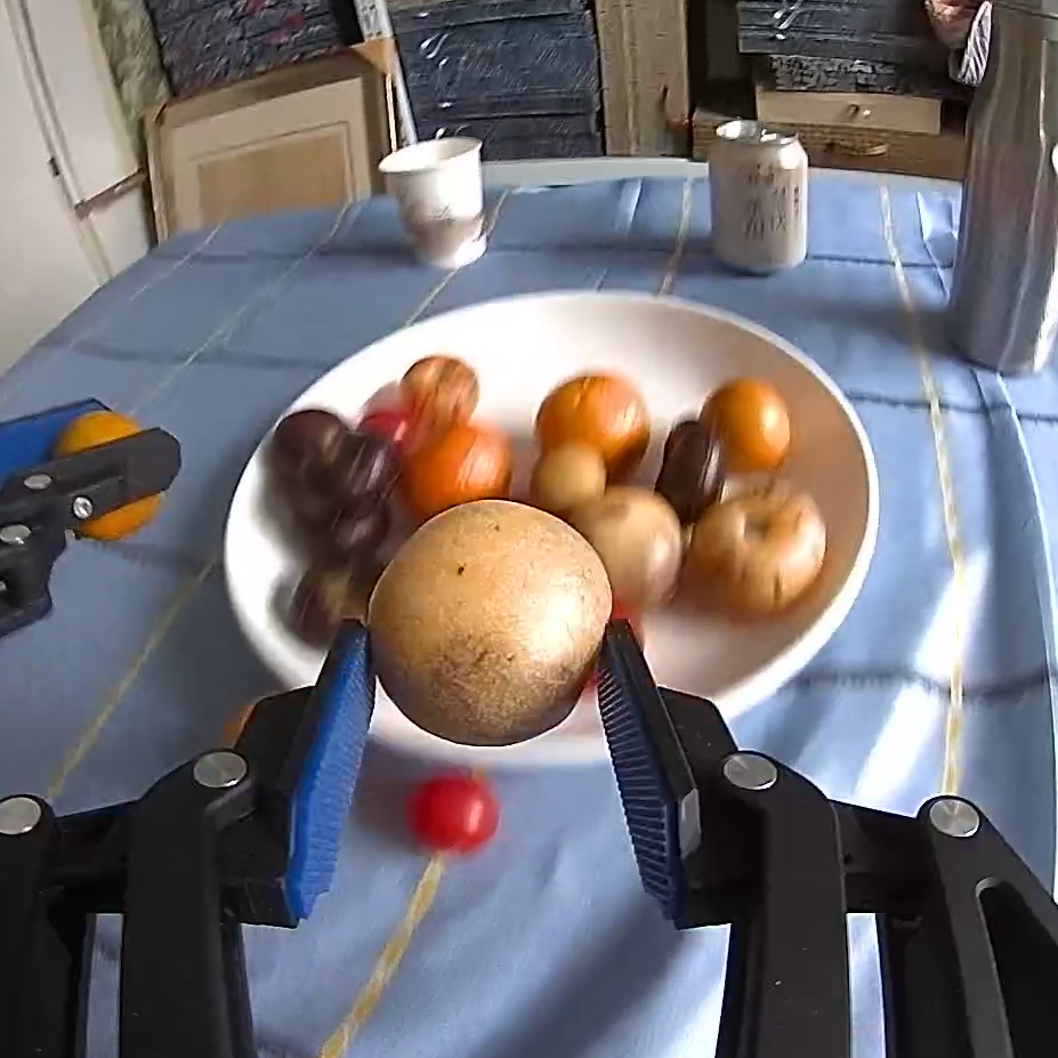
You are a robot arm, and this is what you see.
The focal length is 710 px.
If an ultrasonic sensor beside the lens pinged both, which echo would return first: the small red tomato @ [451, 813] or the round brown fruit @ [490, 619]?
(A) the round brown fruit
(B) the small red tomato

A

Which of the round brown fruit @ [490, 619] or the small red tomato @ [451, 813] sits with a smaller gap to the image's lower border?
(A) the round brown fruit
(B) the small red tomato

B

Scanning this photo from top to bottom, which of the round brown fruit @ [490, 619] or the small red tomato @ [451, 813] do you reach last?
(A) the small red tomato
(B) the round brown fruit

A

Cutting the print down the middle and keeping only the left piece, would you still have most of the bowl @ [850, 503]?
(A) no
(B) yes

A

